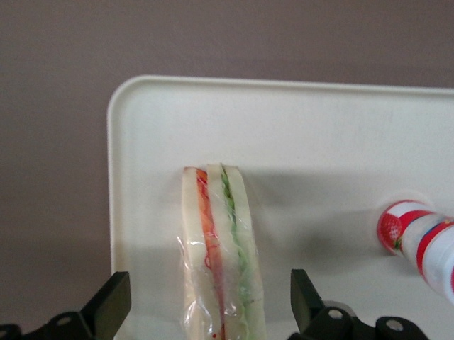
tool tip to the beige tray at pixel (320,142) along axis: 7.7 cm
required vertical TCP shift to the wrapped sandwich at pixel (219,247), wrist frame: up by 0.3 cm
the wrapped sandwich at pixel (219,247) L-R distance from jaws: right by 0.6 cm
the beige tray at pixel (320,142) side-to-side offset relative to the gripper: right by 8.9 cm
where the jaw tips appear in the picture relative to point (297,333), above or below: above
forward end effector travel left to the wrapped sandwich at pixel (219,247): 1.3 cm
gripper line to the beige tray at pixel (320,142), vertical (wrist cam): up by 6.7 cm
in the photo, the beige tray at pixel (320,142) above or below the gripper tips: above
